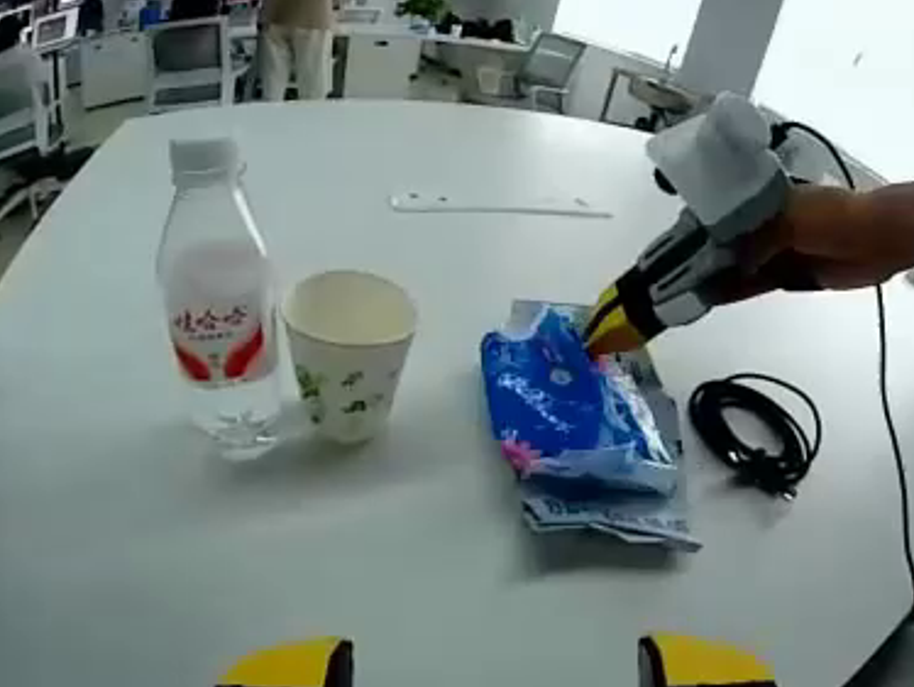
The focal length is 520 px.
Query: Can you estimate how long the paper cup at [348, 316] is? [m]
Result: roughly 0.087 m
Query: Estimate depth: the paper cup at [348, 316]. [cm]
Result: roughly 27.8 cm
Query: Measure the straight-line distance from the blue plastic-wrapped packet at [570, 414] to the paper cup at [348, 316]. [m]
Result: roughly 0.144 m
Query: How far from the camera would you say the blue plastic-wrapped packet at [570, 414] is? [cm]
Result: roughly 31.5 cm
